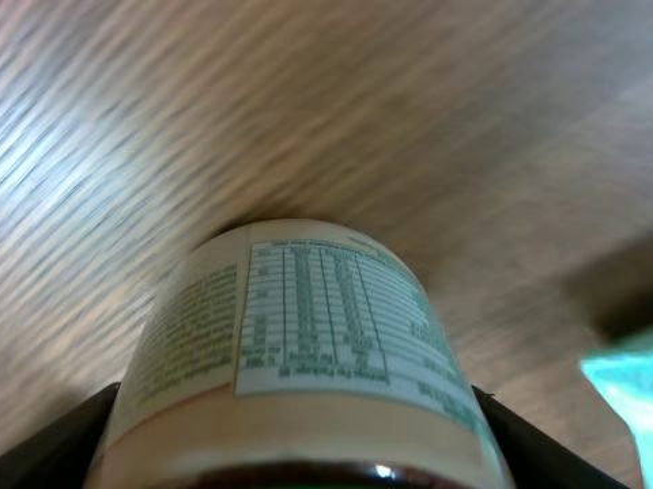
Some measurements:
Length of the straight line joining the surface at (x=117, y=174) and the surface at (x=19, y=143)? [centimetres] 2.0 cm
what's the real distance the surface at (x=429, y=27) to the surface at (x=535, y=185)
[centimetres] 4.3 cm
the surface at (x=535, y=185) further from lens than the surface at (x=339, y=288)
(Y/N) Y
